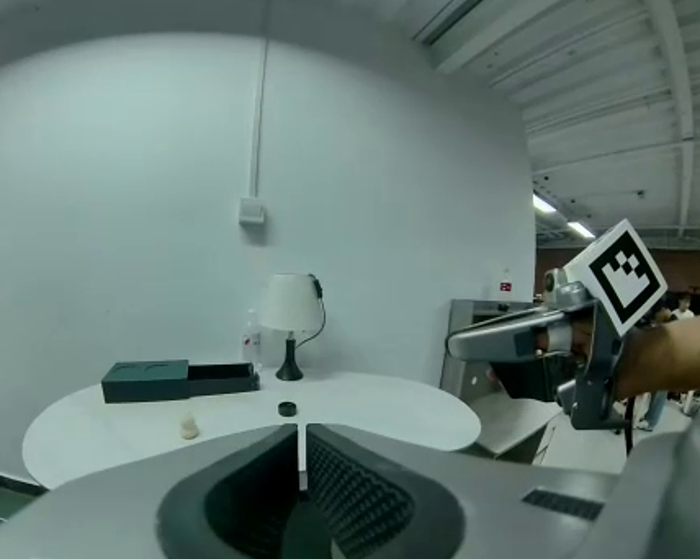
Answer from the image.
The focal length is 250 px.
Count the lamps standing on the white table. One
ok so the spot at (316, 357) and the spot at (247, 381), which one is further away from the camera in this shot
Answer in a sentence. The farther one is the spot at (316, 357).
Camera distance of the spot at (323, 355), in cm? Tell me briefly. About 92.5 cm from the camera.
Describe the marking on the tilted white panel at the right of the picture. It has a black and white blocky square pattern, like a fiducial marker.
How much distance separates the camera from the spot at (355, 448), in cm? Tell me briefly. Approximately 7.9 cm.
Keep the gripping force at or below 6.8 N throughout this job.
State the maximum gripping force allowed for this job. 6.8 N
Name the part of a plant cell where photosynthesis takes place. The chloroplast
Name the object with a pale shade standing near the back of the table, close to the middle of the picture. A table lamp
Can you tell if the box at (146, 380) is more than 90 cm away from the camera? no
